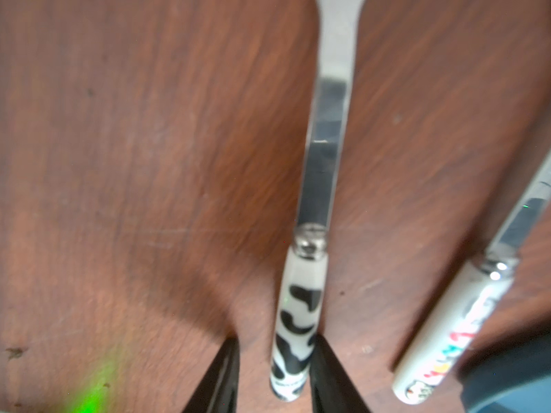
What depth would a depth sensor at the camera report for the point at [413, 258]?
6.1 cm from the camera.
What depth would a depth sensor at the camera report for the point at [79, 350]?
8.9 cm from the camera.
What depth would a depth sensor at the camera report for the point at [455, 65]?
3.9 cm from the camera.
What depth would a depth sensor at the camera report for the point at [234, 363]?
7.9 cm from the camera.
What depth would a depth sensor at the camera report for the point at [432, 284]?
6.8 cm from the camera.
What depth would a depth sensor at the camera report for the point at [381, 346]?
8.8 cm from the camera.
What depth does the camera see the point at [172, 387] at?
Somewhere near 10.8 cm.
